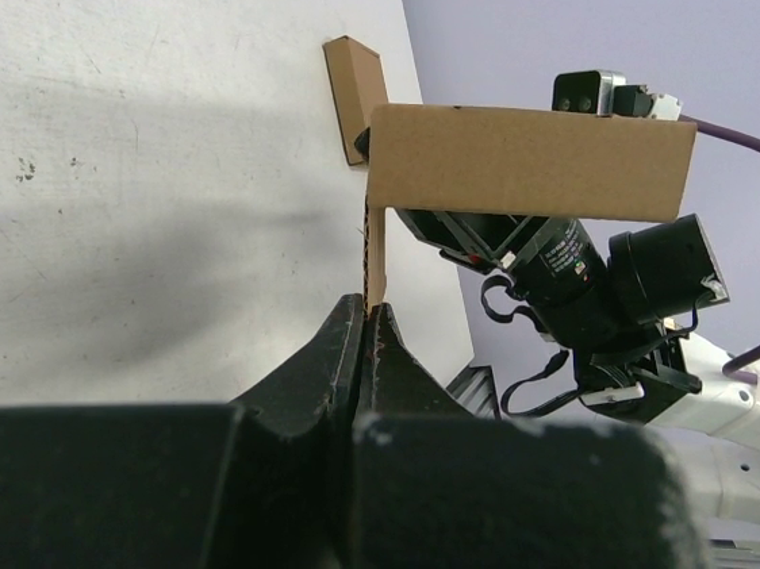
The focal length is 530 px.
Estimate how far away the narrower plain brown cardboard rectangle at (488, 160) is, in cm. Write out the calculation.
Physical size ≈ 7.5 cm
Opposite edges: (370, 155), (688, 170)
Apparent size = √((688 − 370)² + (170 − 155)²) = 318 px
Distance from the camera = focal length × physical size / apparent size = 530 × 7.5 / 318 = 12.5 cm
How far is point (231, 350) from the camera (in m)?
0.351
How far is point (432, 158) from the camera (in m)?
0.130
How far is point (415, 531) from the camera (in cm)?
2.9
